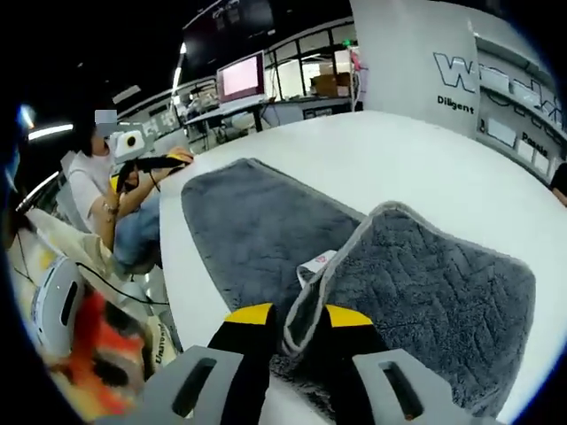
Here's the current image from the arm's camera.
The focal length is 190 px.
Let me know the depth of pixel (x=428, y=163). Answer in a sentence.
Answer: It's roughly 33.1 centimetres from the lens.
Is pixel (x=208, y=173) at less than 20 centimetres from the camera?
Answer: Nope.
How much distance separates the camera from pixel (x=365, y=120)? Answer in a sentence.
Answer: It's 69.5 centimetres away.
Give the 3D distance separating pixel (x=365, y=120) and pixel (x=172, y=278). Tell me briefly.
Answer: roughly 85.3 centimetres
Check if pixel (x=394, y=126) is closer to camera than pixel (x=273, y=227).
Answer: Nope.
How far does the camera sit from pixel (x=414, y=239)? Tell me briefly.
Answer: About 15.4 centimetres.
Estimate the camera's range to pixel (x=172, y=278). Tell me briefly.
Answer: Close to 17.8 centimetres.
